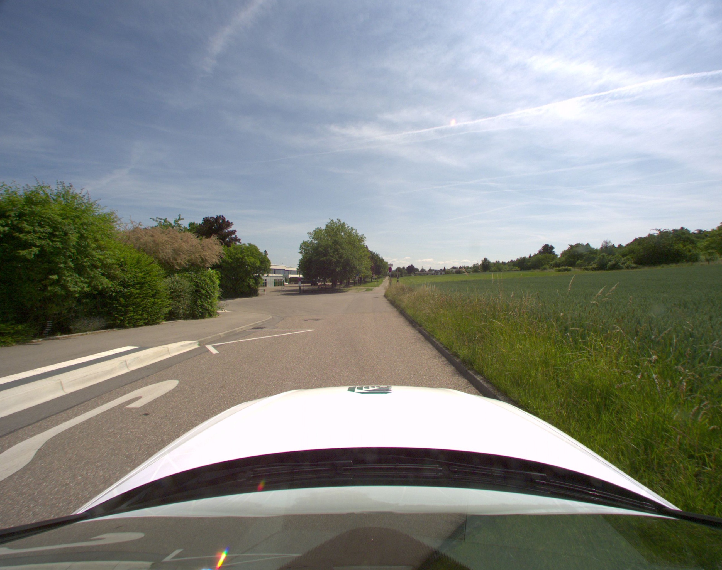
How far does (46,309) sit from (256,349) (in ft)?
18.0

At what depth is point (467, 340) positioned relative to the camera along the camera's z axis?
5.25 metres

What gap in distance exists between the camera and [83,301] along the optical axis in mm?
7774

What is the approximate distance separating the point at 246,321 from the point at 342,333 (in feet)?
17.2

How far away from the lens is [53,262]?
20.7ft

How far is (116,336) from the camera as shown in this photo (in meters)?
7.36

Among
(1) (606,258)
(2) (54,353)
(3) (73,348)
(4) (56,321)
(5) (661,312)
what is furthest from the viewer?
(1) (606,258)

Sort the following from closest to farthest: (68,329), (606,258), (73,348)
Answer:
1. (73,348)
2. (68,329)
3. (606,258)

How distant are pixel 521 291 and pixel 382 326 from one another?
565 cm

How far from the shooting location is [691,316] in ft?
12.0

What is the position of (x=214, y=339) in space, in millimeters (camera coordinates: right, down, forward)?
(-4250, 1548, 7597)

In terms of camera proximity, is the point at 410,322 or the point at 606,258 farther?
the point at 606,258

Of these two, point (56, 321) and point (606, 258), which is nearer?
point (56, 321)

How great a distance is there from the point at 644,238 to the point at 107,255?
9847 centimetres

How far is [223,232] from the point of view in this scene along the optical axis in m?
47.3

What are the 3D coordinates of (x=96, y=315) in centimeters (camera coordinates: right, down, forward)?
(-826, 97, 828)

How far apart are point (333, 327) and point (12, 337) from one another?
7674 millimetres

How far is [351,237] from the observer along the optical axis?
63828mm

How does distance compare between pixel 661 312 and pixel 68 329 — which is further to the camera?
pixel 68 329

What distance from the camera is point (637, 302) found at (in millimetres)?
5019

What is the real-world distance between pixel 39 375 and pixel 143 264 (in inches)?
239

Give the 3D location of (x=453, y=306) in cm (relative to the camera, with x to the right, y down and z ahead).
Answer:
(258, 66, 794)

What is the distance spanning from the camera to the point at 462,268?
5.04 metres
